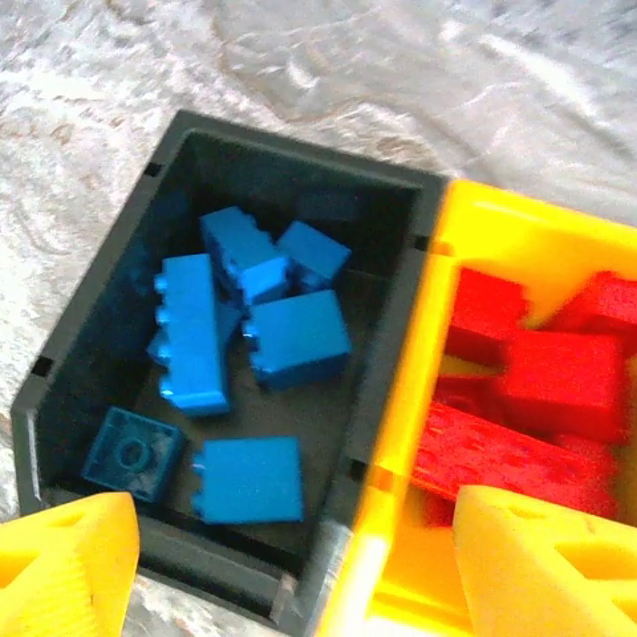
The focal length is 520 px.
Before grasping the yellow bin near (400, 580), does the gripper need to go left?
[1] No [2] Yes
[1]
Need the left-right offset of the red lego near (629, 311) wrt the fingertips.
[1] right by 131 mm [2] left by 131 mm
[1]
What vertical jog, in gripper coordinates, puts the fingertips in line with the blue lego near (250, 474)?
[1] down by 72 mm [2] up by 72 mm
[1]
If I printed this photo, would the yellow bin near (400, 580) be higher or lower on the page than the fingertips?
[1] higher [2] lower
[2]
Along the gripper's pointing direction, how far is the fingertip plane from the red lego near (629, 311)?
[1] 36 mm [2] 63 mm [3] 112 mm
[3]
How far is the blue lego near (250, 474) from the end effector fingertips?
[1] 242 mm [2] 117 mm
[2]
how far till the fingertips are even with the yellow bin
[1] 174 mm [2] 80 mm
[2]
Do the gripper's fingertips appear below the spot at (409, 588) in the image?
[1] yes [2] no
[2]
